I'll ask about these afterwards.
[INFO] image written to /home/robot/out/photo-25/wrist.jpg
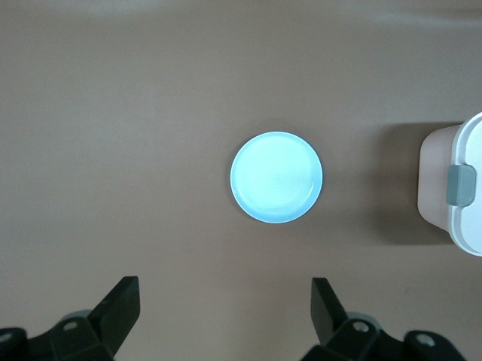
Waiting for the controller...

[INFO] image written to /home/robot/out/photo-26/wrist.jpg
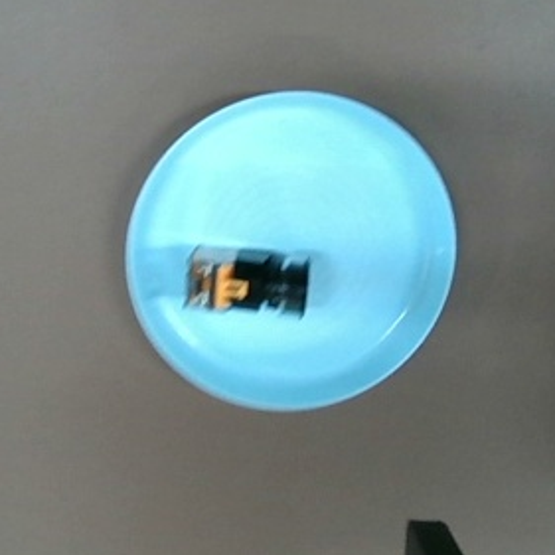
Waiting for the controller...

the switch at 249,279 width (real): 3.4 cm.
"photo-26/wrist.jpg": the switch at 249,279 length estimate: 6.5 cm.
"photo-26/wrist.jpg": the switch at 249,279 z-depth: 41.7 cm.
